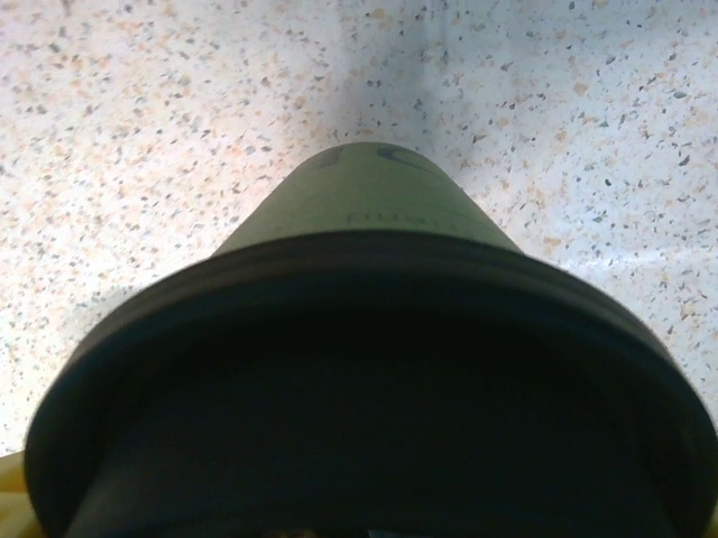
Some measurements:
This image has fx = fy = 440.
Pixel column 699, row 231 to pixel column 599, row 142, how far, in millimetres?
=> around 62 millimetres
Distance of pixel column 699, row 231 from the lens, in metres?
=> around 0.182 metres
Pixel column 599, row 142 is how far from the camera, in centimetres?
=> around 16.7 centimetres
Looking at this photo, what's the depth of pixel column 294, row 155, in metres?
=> around 0.174 metres
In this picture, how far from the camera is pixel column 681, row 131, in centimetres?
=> around 16.4 centimetres
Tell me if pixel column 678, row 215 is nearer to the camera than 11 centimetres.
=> no
